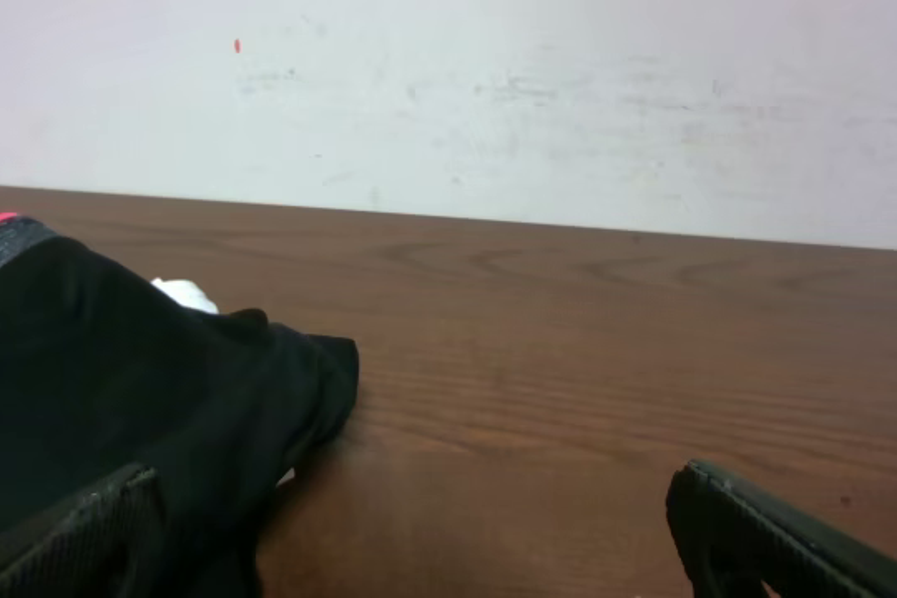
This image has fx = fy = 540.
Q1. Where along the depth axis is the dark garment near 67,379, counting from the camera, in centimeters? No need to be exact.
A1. 22 cm

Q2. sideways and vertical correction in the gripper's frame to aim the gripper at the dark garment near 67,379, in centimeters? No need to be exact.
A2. left: 14 cm; down: 5 cm

